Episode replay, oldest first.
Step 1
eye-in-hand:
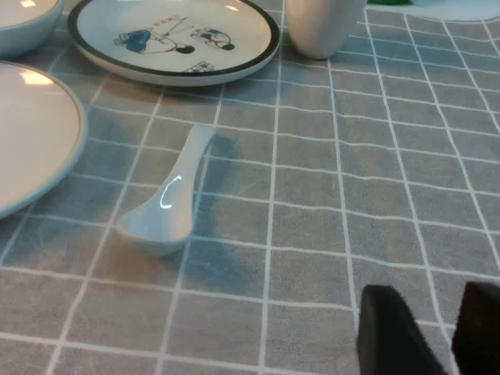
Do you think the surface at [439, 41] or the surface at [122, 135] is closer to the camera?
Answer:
the surface at [122, 135]
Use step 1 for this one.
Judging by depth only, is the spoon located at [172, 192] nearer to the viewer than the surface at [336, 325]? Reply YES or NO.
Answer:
NO
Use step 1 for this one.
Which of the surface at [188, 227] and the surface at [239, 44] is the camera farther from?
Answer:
the surface at [239, 44]
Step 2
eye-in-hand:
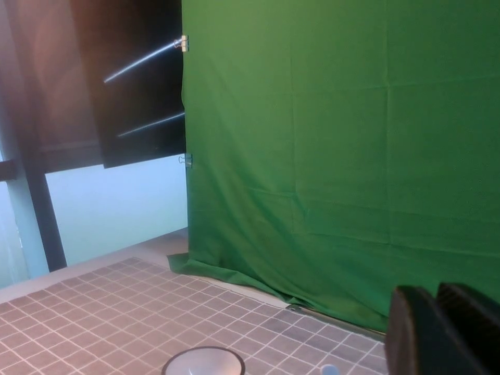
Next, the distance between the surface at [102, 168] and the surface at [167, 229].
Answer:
28.5 cm
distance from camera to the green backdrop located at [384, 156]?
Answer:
75.0 cm
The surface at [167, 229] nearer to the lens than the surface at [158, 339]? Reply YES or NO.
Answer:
NO
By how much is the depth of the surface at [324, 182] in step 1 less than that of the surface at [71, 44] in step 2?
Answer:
86.8 cm
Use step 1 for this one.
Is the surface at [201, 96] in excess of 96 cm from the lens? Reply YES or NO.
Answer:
NO
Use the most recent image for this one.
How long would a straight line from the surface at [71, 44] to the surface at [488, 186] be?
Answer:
100.8 cm
